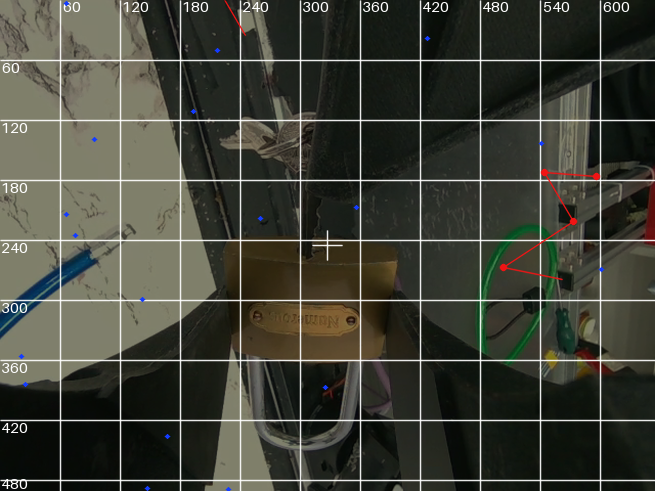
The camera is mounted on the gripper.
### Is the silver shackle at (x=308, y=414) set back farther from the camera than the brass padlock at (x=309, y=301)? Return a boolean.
True

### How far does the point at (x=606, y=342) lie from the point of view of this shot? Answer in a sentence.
The camera's distance to the point at (x=606, y=342) comes out to 221.5 cm.

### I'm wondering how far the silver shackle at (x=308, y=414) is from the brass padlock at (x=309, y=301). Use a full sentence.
A straight line from the brass padlock at (x=309, y=301) to the silver shackle at (x=308, y=414) would be 32.5 cm long.

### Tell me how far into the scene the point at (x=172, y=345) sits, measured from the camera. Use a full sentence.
Along the camera's viewing axis, the point at (x=172, y=345) is 9.3 cm out.

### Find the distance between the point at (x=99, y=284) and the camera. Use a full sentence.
The camera is separated from the point at (x=99, y=284) by 29.3 cm.

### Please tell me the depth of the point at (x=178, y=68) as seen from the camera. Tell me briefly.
The depth of the point at (x=178, y=68) is 29.5 cm.

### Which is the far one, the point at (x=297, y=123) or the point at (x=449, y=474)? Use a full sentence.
When the point at (x=297, y=123) and the point at (x=449, y=474) are compared by camera distance, the farther is the point at (x=297, y=123).

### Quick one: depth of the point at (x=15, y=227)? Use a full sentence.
The estimated depth of the point at (x=15, y=227) from the camera is 25.9 cm.

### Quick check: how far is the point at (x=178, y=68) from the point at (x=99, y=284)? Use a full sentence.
The vector from the point at (x=178, y=68) to the point at (x=99, y=284) has a length of 17.1 cm.

